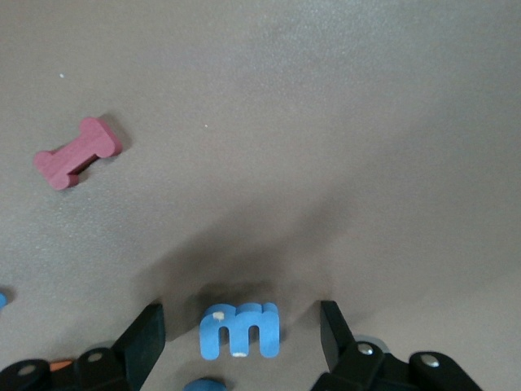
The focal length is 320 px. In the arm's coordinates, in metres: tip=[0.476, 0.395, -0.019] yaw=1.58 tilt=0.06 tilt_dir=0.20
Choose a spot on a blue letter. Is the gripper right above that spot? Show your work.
Blue letter: at (241, 329)
Going straight down, the gripper lands at: (241, 311)
Gap right in the image ≈ 0.001 m
Gap up in the image ≈ 0.002 m
Image right, in the arm's axes = (cos(yaw), sin(yaw)) = (cos(1.58), sin(1.58)) = (-0.009, 1.000)
Image up, in the arm's axes = (-sin(yaw), cos(yaw)) = (-1.000, -0.009)
Move = gap right * image right + gap up * image up = 0.001 * (-0.009, 1.000) + 0.002 * (-1.000, -0.009) = (-0.002, 0.001) m
Goal = tip + move = (0.476, 0.395) + (-0.002, 0.001) = (0.474, 0.396) m
Length of the move = sqrt((-0.002)^2 + 0.001^2) = 0.002 m
Lined up (within 0.02 m)? 0.002 < 0.02, so yes
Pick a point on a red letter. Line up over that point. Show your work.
Red letter: at (78, 152)
Going straight down, the gripper lands at: (241, 311)
Gap right in the image ≈ -0.062 m
Gap up in the image ≈ 0.084 m
Image right, in the arm's axes = (cos(yaw), sin(yaw)) = (cos(1.58), sin(1.58)) = (-0.009, 1.000)
Image up, in the arm's axes = (-sin(yaw), cos(yaw)) = (-1.000, -0.009)
Move = gap right * image right + gap up * image up = -0.062 * (-0.009, 1.000) + 0.084 * (-1.000, -0.009) = (-0.083, -0.063) m
Goal = tip + move = (0.476, 0.395) + (-0.083, -0.063) = (0.393, 0.332) m
Length of the move = sqrt((-0.083)^2 + (-0.063)^2) = 0.104 m
Lined up before the move (within 0.02 m)? 0.104 >= 0.02, so no
